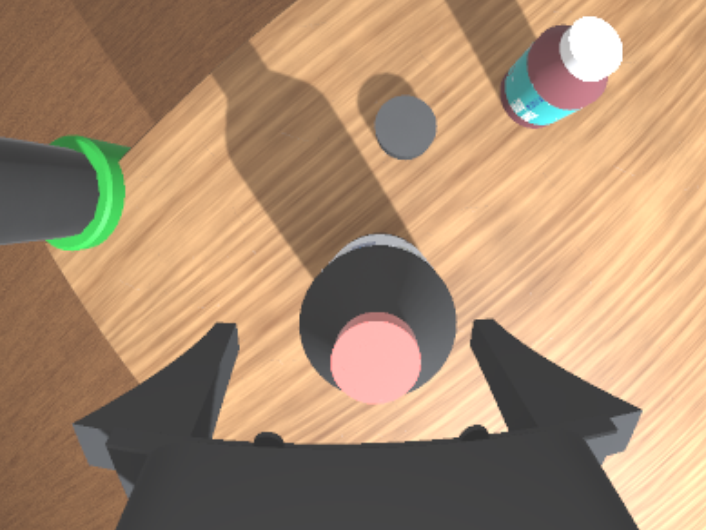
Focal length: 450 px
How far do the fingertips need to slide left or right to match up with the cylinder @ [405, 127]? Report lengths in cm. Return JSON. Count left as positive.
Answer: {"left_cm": -3.9}
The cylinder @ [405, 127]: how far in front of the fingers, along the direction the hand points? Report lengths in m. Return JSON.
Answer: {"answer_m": 0.169}
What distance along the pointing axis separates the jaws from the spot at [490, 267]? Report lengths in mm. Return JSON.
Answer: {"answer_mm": 159}
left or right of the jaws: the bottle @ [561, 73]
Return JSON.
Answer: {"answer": "right"}
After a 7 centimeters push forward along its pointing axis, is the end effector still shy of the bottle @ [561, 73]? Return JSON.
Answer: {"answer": true}
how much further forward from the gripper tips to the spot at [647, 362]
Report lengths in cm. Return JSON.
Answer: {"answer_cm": 12.4}
